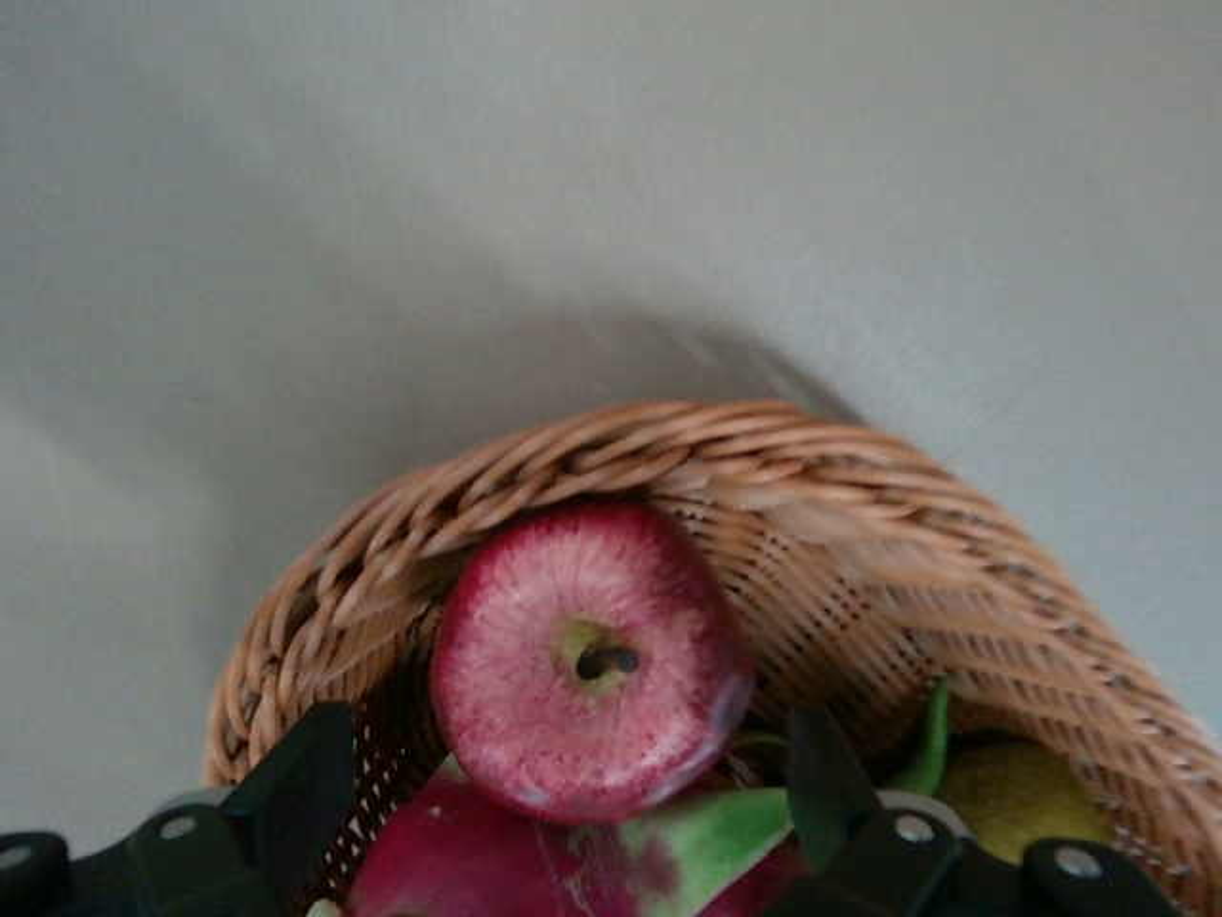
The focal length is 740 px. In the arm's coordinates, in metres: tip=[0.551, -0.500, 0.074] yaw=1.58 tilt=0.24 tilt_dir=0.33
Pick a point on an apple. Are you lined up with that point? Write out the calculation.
Apple: at (589, 660)
Where the gripper would land: (570, 746)
Gap right in the image ≈ 0.005 m
Gap up in the image ≈ 0.024 m
Image right, in the arm's axes = (cos(yaw), sin(yaw)) = (cos(1.58), sin(1.58)) = (-0.009, 1.000)
Image up, in the arm's axes = (-sin(yaw), cos(yaw)) = (-1.000, -0.009)
Move = gap right × image right + gap up × image up = 0.005 × (-0.009, 1.000) + 0.024 × (-1.000, -0.009) = (-0.024, 0.005) m
New position = tip + move = (0.551, -0.500) + (-0.024, 0.005) = (0.527, -0.495) m
Distance to move = √((-0.024)² + 0.005²) = 0.025 m
Lined up (within 0.02 m)? 0.025 ≥ 0.02, so no
